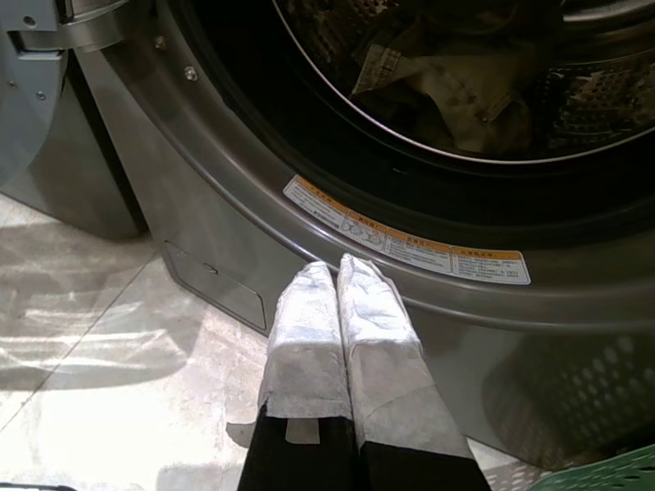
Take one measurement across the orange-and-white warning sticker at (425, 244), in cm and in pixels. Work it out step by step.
Physical size ≈ 23.5 cm
Endpoints: (287, 197), (530, 281)
Size in the image = √((530 - 287)² + (281 - 197)²) = 257 px
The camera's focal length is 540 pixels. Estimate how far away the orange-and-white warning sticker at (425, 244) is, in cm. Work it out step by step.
Distance from the camera = focal length × physical size / size in the image = 540 × 23.5 / 257 = 49.4 cm
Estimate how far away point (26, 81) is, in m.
0.416
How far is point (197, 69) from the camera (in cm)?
46.3
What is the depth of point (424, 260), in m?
0.497
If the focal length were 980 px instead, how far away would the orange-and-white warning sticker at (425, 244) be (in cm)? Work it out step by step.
Distance from the camera = focal length × physical size / size in the image = 980 × 23.5 / 257 = 89.6 cm
